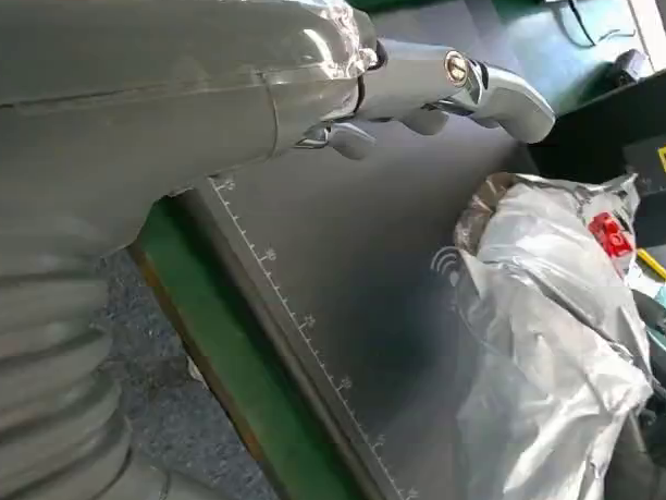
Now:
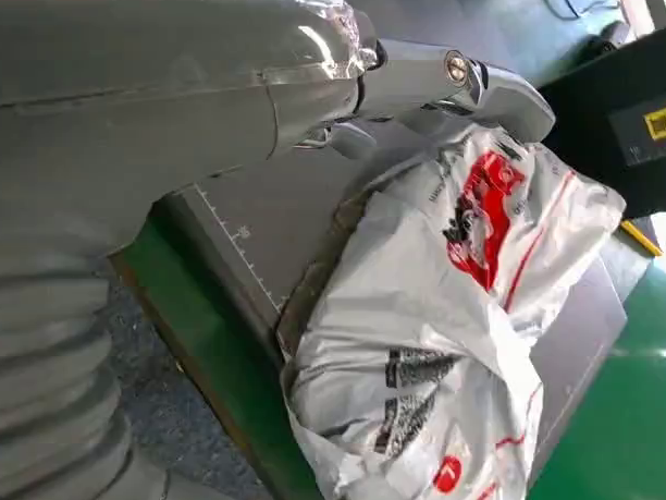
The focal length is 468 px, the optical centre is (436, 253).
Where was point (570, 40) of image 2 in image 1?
[586, 68]
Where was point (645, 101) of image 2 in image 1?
[659, 135]
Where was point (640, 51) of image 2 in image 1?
[657, 85]
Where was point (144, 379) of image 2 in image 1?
[157, 384]
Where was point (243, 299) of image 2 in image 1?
[268, 318]
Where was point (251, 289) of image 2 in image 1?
[276, 309]
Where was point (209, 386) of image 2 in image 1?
[232, 400]
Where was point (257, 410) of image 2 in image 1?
[276, 425]
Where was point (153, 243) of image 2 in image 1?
[186, 262]
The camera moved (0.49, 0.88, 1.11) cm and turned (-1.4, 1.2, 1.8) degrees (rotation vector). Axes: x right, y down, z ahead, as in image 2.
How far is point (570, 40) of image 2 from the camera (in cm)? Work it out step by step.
In image 1: (586, 68)
Lens distortion: small
Corrected for the turn = (586, 68) rotated by (1.4, -1.2, -1.8) degrees = (571, 51)
Shift in y = 51 - 40 = 11 px
Pixels from centre = 51 - 253 = -202 px
Depth = (focal length * move down - pixels from centre * move ahead) / shift = (468 * 0.88 - (-202) * 1.11) / 11 = (411.84 - (-224.22)) / 11 = 636.06 / 11 = 57.8 cm
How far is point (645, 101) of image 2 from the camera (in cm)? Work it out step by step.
In image 1: (659, 135)
Lens distortion: small
Corrected for the turn = (659, 135) rotated by (1.4, -1.2, -1.8) degrees = (645, 117)
Shift in y = 117 - 101 = 16 px
Pixels from centre = 117 - 253 = -136 px
Depth = (focal length * move down - pixels from centre * move ahead) / shift = (468 * 0.88 - (-136) * 1.11) / 16 = (411.84 - (-150.96)) / 16 = 562.8 / 16 = 35.2 cm
